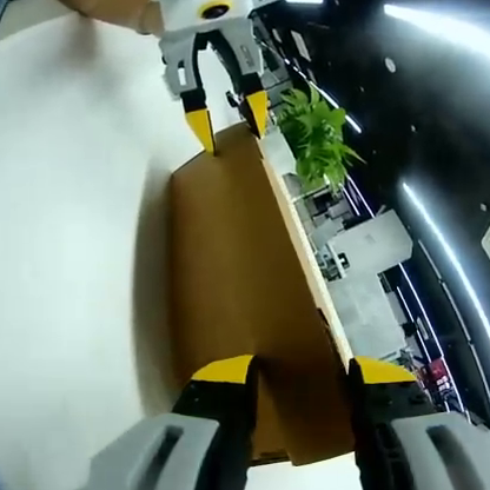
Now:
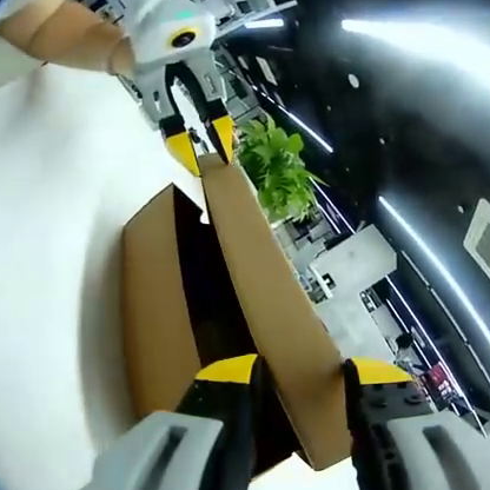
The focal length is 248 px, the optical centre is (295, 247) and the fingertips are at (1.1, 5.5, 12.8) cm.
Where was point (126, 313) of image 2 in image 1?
[174, 261]
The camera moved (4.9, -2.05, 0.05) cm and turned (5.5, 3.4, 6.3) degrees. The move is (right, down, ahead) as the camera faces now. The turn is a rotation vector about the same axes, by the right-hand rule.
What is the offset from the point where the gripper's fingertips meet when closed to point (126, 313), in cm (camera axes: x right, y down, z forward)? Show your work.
In image 1: (174, 261)
Lens distortion: too large to triangulate
Estimated depth ≈ 19.0 cm
Right of the camera ≈ -16.2 cm
Down from the camera ≈ 6.4 cm
Offset = (right, down, depth) - fingertips = (-16.2, 6.4, 19.0) - (1.1, 5.5, 12.8) = (-17.3, 0.9, 6.2) cm
Would the fingertips close on that exact spot? no
